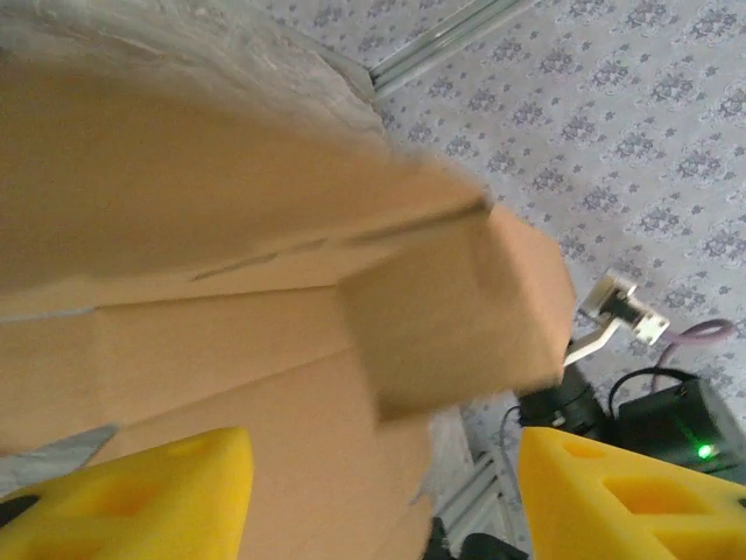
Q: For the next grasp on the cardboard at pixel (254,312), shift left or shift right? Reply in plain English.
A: Looks like left.
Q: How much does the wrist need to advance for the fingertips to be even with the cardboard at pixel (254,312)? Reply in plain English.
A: Approx. 16.5 cm.
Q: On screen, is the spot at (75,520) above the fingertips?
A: No.
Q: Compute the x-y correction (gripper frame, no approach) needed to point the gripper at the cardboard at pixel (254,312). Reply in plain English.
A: It's 7.6 cm to the left and 6.1 cm down.
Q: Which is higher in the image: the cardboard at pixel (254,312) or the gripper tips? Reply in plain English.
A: In the image, the cardboard at pixel (254,312) appears higher than the gripper tips.
